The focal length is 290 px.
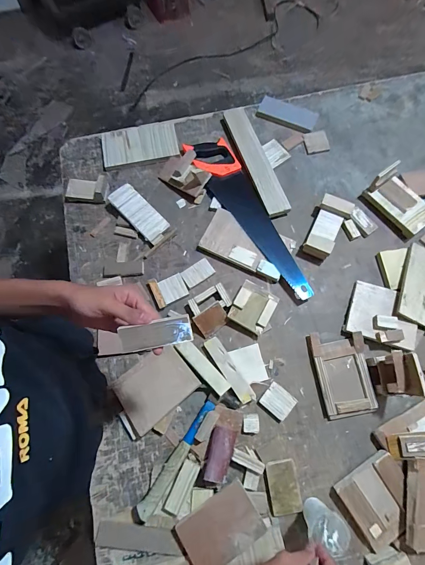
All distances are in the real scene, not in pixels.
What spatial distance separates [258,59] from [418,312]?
7.439 feet

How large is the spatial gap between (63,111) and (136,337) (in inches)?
94.99

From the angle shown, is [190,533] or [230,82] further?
[230,82]

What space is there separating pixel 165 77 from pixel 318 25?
1.159 meters

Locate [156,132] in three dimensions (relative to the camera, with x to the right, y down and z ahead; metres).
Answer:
(-0.162, -0.435, 0.859)

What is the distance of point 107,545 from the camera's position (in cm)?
56.4

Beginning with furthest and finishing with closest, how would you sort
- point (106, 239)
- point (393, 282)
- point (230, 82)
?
point (230, 82) → point (106, 239) → point (393, 282)

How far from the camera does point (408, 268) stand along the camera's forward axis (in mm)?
683

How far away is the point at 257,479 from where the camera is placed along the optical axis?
1.918ft

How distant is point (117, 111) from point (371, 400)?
7.567ft

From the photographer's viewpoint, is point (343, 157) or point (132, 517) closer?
point (132, 517)

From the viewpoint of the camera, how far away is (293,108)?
0.874 metres

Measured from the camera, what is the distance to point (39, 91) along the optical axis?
2.236 metres

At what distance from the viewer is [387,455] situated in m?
0.575

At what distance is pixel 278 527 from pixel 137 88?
2.574 metres

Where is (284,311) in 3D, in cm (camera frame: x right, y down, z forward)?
(17.5, 7.2, 69.5)

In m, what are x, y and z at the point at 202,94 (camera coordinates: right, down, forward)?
(-0.067, -1.342, 2.114)

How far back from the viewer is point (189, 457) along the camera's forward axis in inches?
23.53

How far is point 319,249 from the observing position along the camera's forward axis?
692 millimetres

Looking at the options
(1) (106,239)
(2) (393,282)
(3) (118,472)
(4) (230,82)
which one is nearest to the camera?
(3) (118,472)

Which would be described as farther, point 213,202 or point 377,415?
point 213,202

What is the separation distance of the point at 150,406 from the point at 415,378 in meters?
0.523

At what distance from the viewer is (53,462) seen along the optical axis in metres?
0.353
